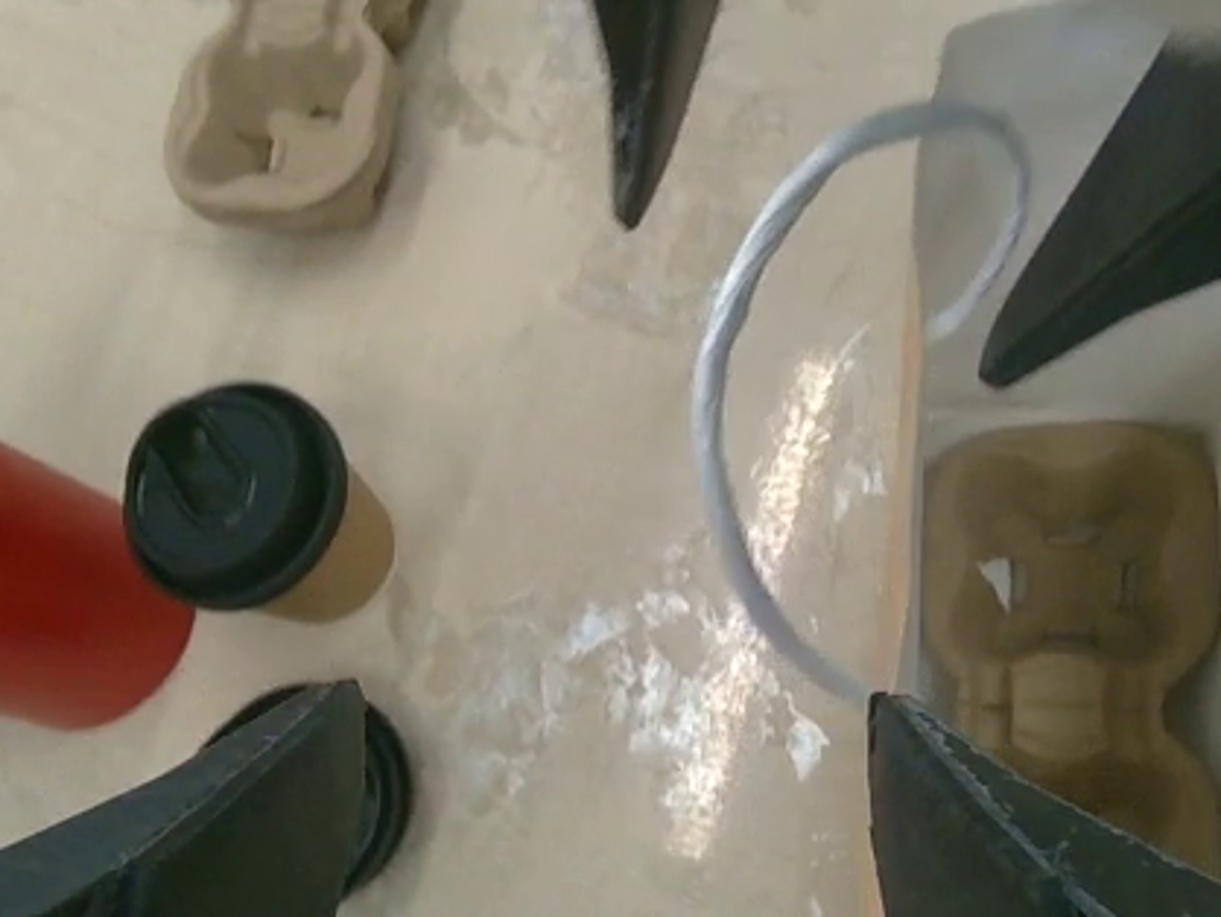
* **the black lid at [235, 492] breadth:** 8.3 cm
* **the red straw cup distance from lens:** 42.0 cm
